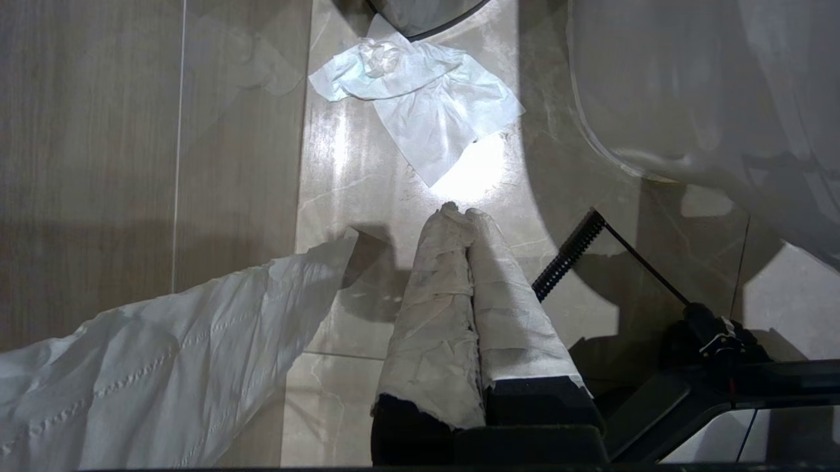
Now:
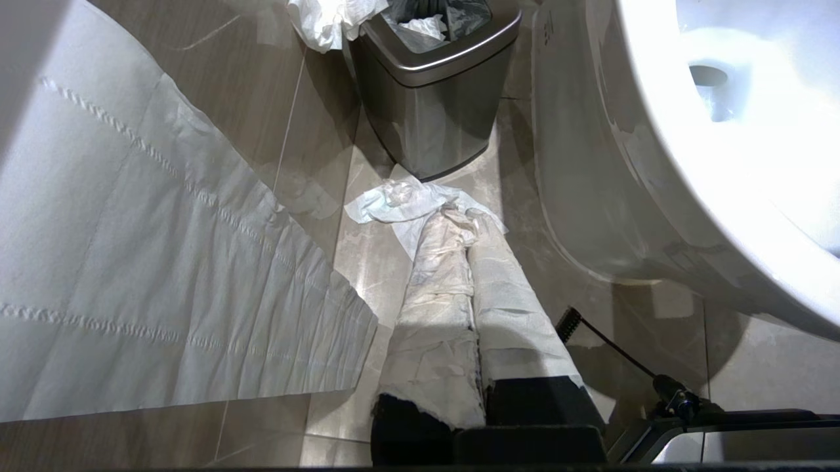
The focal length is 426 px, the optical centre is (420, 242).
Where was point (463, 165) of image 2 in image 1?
[469, 14]
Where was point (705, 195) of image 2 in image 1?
out of view
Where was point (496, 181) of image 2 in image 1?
[513, 39]
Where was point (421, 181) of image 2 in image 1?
[411, 39]
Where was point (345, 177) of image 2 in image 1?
[306, 33]
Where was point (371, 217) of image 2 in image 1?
[346, 93]
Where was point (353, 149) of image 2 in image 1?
out of view
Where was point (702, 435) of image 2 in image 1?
[751, 412]
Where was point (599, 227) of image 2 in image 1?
[653, 120]
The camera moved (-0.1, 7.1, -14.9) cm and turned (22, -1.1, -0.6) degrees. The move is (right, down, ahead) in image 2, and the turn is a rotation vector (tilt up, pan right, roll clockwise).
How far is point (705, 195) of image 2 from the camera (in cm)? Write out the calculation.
Same point in image 1: out of view, so can't triangulate
Depth by eye ≈ 27.4 cm
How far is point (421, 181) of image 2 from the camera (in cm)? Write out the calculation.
Same point in image 1: (411, 39)
Lens distortion: small
With the camera's turn undone = (411, 39) rotated by (-22, 1.1, 0.6) degrees = (421, 216)
Parallax in y = 216 - 181 = 35 px
Pixels from centre = 216 - 242 = -26 px
Depth = (focal length * move down - pixels from centre * move ahead) / parallax = (426 * 7.1 - (-26) * (-14.9)) / 35 = (3024.6 - 387.4) / 35 = 2637.2 / 35 = 75.3 cm
